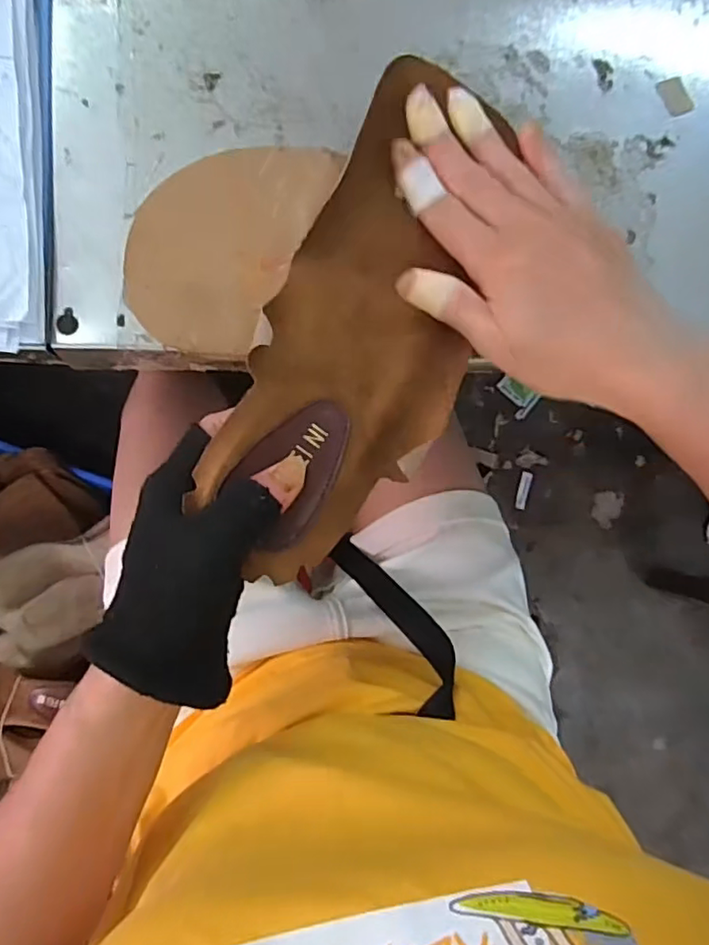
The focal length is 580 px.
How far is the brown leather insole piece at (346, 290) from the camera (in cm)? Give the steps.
Opposite edges: (420, 56), (196, 507)
True size: about 23.6 cm
Size in pixels = sqrt((420 - 196)^2 + (507 - 56)^2) = 504 px
Distance = focal length * true size / size in pixels = 580 * 23.6 / 504 = 27.2 cm
